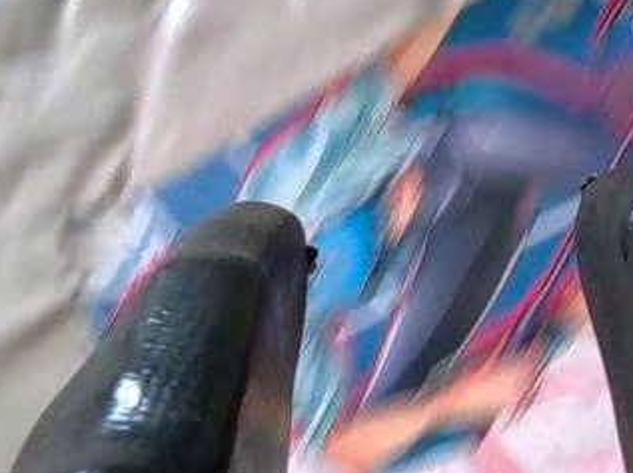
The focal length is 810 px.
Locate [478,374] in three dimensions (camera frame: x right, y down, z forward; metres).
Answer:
(0.041, 0.035, 0.197)

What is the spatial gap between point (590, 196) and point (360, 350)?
12.8 cm

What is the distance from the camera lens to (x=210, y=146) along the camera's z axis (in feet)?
0.894

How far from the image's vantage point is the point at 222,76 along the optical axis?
282 mm

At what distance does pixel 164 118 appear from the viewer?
11.31 inches

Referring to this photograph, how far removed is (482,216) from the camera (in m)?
0.214

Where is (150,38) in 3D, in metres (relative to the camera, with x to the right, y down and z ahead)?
(-0.058, -0.070, 0.305)

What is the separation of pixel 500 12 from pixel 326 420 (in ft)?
0.422

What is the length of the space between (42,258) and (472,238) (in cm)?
15.4

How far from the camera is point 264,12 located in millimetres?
284

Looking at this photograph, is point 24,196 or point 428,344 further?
point 24,196

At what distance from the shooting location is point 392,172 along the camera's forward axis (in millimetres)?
233

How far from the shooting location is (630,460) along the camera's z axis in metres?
0.083

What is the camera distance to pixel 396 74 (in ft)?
0.811

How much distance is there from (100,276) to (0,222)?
56 mm

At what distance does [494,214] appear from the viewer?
212mm

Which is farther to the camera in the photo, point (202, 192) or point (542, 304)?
point (202, 192)

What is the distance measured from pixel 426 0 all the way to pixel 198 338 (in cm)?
21.1

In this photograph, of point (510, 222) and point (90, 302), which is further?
point (90, 302)

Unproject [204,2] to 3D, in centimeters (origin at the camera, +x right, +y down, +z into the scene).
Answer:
(-3.8, -8.1, 29.9)

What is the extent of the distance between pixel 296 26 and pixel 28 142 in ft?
0.364
